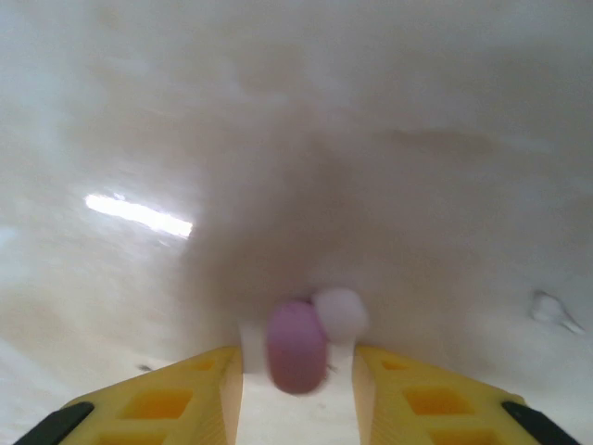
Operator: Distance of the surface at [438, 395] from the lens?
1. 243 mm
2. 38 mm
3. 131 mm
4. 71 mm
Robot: 4
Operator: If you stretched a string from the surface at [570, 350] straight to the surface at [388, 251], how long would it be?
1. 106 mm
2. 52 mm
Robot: 2
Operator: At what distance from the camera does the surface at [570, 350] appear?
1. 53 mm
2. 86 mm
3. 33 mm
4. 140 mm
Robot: 2
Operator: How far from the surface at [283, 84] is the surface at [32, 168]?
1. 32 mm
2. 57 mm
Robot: 2
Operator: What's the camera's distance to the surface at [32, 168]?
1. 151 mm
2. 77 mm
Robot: 2
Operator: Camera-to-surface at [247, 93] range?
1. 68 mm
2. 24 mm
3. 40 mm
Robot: 1
